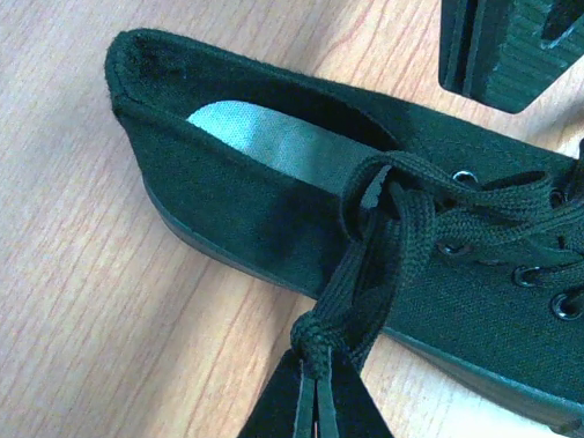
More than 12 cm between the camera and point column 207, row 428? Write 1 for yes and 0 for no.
1
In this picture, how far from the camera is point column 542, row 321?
About 13.5 cm.
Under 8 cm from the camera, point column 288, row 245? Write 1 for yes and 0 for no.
0
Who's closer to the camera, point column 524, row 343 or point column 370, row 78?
The closer one is point column 524, row 343.
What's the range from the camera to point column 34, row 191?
Roughly 18.7 cm.
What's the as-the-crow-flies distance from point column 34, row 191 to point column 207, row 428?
That's roughly 11.6 cm.
